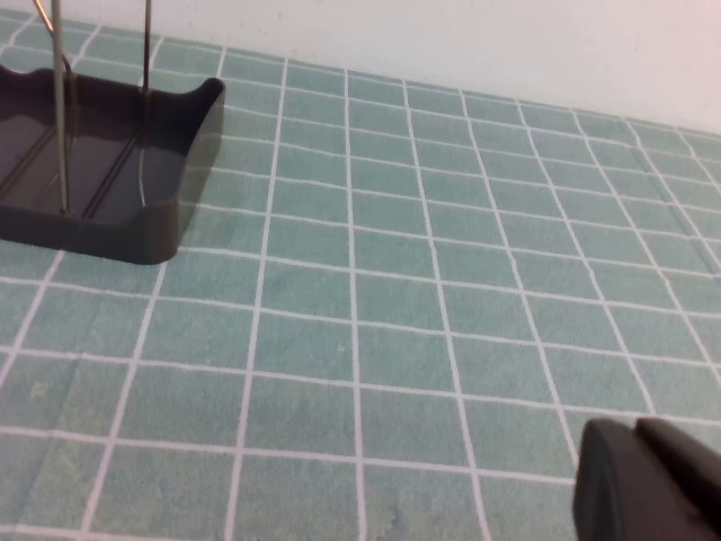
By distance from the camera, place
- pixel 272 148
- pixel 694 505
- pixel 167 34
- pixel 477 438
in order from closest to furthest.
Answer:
pixel 694 505 < pixel 477 438 < pixel 272 148 < pixel 167 34

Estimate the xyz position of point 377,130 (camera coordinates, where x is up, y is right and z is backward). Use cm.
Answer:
(11.0, 1.4, -48.3)

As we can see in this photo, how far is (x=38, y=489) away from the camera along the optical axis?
0.239 metres

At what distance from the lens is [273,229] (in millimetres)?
374

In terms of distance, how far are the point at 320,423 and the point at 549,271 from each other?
182 millimetres

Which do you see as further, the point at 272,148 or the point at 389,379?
the point at 272,148

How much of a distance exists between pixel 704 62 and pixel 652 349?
0.318 meters

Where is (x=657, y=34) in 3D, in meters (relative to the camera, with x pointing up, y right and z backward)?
(0.198, 0.235, -0.543)

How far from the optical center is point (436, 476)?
0.276 m

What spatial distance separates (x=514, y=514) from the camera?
0.888ft

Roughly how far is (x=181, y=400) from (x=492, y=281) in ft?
0.605

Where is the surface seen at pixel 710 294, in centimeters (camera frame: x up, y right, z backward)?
(-0.6, 21.0, -41.1)

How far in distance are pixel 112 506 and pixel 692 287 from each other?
1.122ft

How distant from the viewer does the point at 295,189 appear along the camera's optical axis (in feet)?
1.335

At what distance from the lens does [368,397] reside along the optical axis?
29.9 centimetres

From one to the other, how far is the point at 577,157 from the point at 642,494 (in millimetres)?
457

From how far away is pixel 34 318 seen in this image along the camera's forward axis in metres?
0.295

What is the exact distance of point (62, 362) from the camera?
281mm

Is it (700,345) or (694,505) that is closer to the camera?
(694,505)

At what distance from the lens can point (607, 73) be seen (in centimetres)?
56.3

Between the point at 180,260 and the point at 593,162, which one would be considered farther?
the point at 593,162

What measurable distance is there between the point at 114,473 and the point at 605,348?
0.243m

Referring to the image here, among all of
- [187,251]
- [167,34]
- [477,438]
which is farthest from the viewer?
[167,34]
